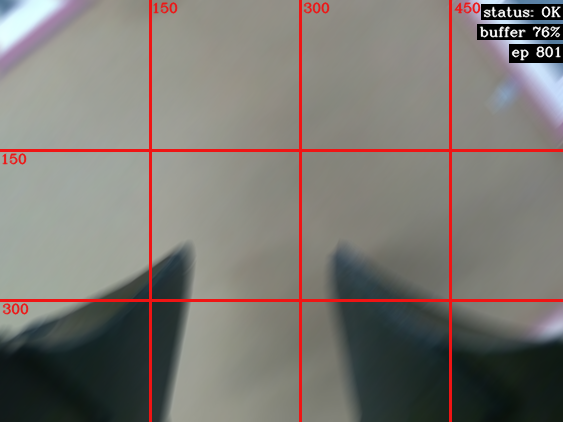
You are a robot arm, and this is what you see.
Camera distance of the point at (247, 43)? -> 21.8 centimetres
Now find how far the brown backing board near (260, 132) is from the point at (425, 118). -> 9.9 centimetres
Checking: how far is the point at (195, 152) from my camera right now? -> 21.5 centimetres
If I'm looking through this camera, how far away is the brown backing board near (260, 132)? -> 21.7 centimetres
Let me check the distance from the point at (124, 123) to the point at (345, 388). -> 20.0 centimetres
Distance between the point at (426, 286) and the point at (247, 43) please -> 17.8 centimetres
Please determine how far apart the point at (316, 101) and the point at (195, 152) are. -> 7.6 centimetres
